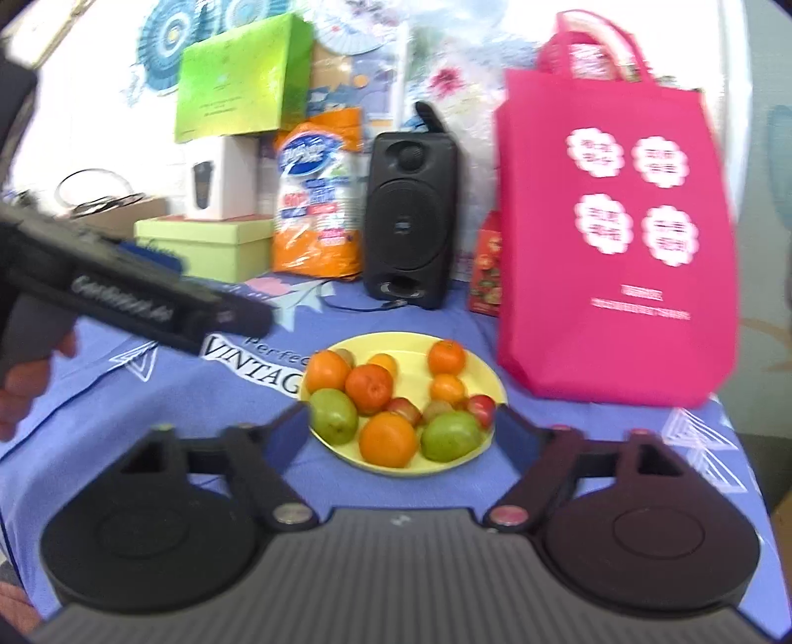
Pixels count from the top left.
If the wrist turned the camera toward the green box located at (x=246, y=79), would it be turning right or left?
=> left
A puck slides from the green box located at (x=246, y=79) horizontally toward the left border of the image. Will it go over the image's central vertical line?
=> no
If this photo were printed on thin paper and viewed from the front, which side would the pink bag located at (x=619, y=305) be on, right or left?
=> right
